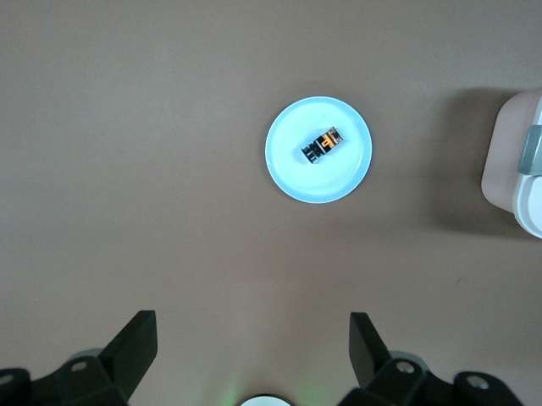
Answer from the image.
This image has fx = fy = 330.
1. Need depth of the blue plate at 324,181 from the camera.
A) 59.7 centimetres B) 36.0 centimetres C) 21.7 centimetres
A
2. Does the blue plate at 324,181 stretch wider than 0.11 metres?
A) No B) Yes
B
